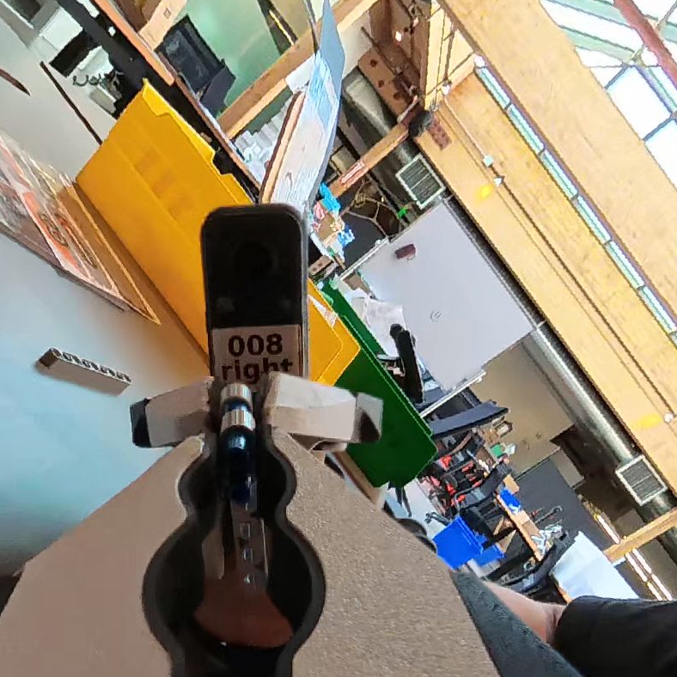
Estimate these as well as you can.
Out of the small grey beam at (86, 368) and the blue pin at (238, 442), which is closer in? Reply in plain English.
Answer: Looks like the blue pin.
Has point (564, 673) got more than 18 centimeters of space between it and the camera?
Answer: no
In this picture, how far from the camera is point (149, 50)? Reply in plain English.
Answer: Estimated at 310.9 centimeters.
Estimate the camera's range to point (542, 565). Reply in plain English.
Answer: I'd say 426.7 centimeters.
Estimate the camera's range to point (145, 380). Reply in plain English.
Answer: 44.5 centimeters.
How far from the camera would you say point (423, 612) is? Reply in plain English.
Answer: The depth is 8.4 centimeters.
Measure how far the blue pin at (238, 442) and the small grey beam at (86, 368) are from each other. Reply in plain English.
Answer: Around 24.1 centimeters, point to point.
